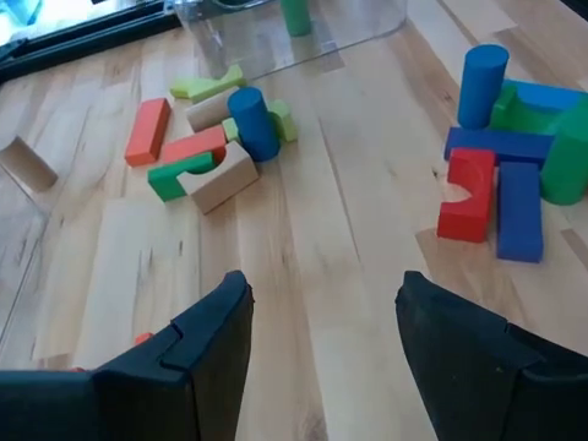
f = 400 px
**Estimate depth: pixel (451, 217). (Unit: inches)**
around 10.3 in

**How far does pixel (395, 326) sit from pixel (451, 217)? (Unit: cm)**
around 8.1 cm

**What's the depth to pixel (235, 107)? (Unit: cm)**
around 32.6 cm

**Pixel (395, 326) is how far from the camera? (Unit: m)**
around 0.251 m

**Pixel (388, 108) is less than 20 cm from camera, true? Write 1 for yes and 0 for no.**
0

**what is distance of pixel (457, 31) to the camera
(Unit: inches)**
around 16.6 in

